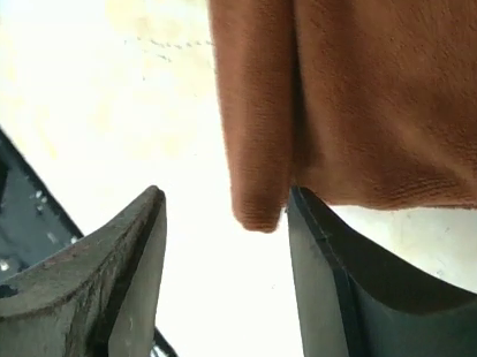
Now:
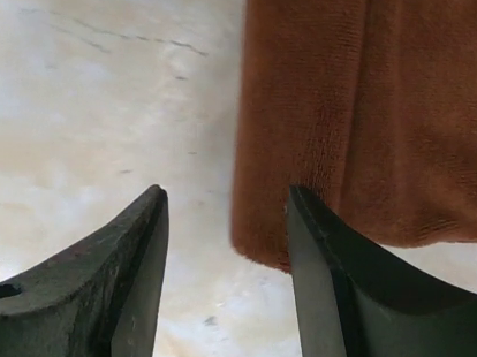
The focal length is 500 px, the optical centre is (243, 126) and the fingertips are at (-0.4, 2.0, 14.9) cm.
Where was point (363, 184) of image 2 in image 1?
[326, 143]
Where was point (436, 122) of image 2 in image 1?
[403, 71]
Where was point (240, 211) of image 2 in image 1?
[234, 189]
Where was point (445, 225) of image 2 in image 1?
[426, 183]
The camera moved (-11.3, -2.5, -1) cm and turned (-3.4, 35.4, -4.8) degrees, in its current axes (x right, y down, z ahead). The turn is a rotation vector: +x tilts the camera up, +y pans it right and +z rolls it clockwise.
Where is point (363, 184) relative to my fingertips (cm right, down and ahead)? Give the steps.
Match in image 1: (326, 143)
Lens distortion: small
Without the rotation = (326, 143) rotated by (3.4, -35.4, 4.8) degrees = (-1, 106)
Disparity in x = -1 - 363 = -364 px
Pixels from centre = -1 - 243 = -244 px
Depth = (focal length * move right - pixels from centre * move ahead) / disparity = (500 * (-11.3) - (-244) * (-1)) / (-364) = (-5650 - 244) / (-364) = -5894 / (-364) = 16.2 cm
Right of the camera = (x - centre x) * depth / focal length = (363 - 243) * 16.2 / 500 = 3.9 cm
Down from the camera = (y - centre y) * depth / focal length = (184 - 126) * 16.2 / 500 = 1.9 cm
Offset = (right, down, depth) - fingertips = (3.9, 1.9, 16.2) - (-0.4, 2.0, 14.9) = (4.3, -0.1, 1.3) cm
Between the fingers? maybe
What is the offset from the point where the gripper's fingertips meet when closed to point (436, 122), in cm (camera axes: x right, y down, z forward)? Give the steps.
Match in image 1: (403, 71)
Lens distortion: small
Without the rotation = (403, 71) rotated by (3.4, -35.4, 4.8) degrees = (90, 40)
Disparity in x = 90 - 436 = -346 px
Pixels from centre = 90 - 243 = -153 px
Depth = (focal length * move right - pixels from centre * move ahead) / disparity = (500 * (-11.3) - (-153) * (-1)) / (-346) = (-5650 - 153) / (-346) = -5803 / (-346) = 16.8 cm
Right of the camera = (x - centre x) * depth / focal length = (436 - 243) * 16.8 / 500 = 6.5 cm
Down from the camera = (y - centre y) * depth / focal length = (122 - 126) * 16.8 / 500 = -0.1 cm
Offset = (right, down, depth) - fingertips = (6.5, -0.1, 16.8) - (-0.4, 2.0, 14.9) = (6.9, -2.1, 1.9) cm
Between the fingers? no
